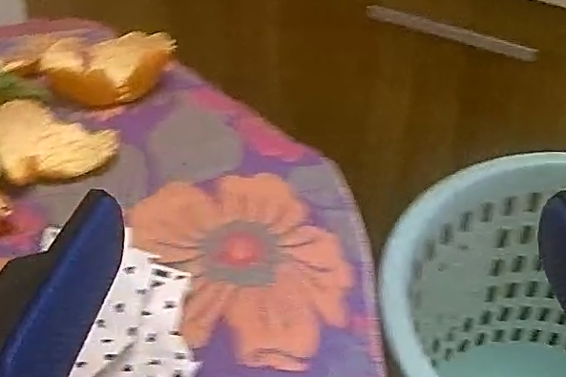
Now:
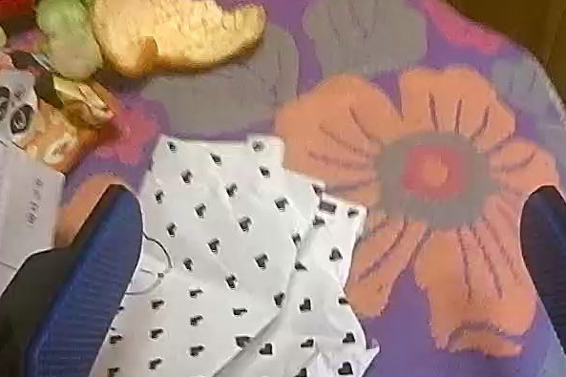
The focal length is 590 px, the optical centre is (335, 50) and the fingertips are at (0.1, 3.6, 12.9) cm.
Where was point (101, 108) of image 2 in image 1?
[2, 208]
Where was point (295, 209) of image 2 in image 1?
[140, 273]
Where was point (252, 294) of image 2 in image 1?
[114, 329]
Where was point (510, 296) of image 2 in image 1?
[293, 331]
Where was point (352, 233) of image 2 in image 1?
[181, 290]
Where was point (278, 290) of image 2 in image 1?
[131, 326]
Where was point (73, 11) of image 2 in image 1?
out of view
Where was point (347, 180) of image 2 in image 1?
[179, 257]
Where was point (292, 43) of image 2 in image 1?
[141, 157]
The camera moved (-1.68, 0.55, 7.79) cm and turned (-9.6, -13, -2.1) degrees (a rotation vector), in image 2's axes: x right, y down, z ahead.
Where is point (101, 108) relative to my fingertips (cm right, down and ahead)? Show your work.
Match in image 1: (2, 208)
Lens distortion: too large to triangulate
Depth by eye ≈ 19.3 cm
Right of the camera ≈ -8.1 cm
Down from the camera ≈ 2.0 cm
From the fingertips = (right, down, depth) - fingertips = (-8.1, 2.0, 19.3) - (0.1, 3.6, 12.9) = (-8.2, -1.6, 6.4) cm
Between the fingers? no
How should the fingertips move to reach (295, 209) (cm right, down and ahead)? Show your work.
Match in image 1: (140, 273)
Lens distortion: too large to triangulate
Depth by eye ≈ 14.8 cm
Right of the camera = (x - centre x) × depth / focal length = (295 - 335) × 14.8 / 590 = -1.0 cm
Down from the camera = (y - centre y) × depth / focal length = (209 - 50) × 14.8 / 590 = 4.0 cm
From the fingertips = (right, down, depth) - fingertips = (-1.0, 4.0, 14.8) - (0.1, 3.6, 12.9) = (-1.1, 0.4, 1.9) cm
Between the fingers? no
